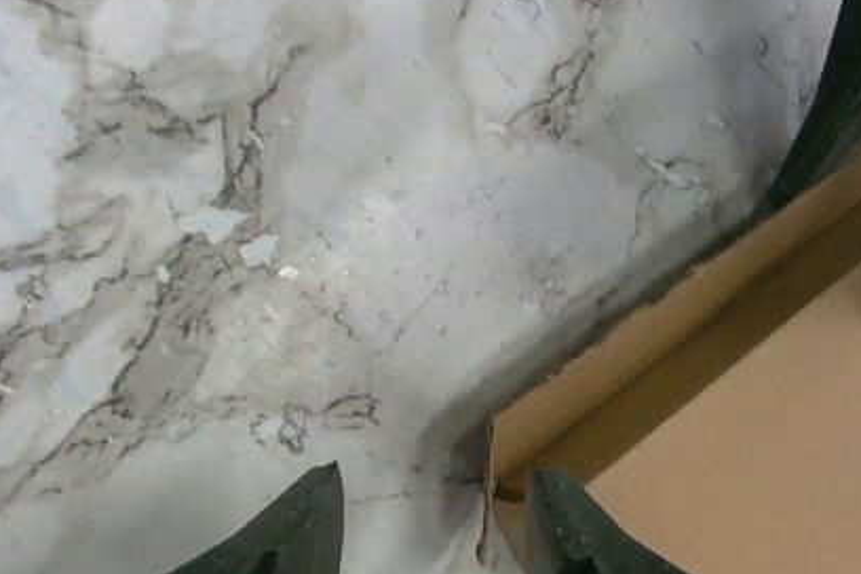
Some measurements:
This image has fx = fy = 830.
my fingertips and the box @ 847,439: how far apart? 129 mm
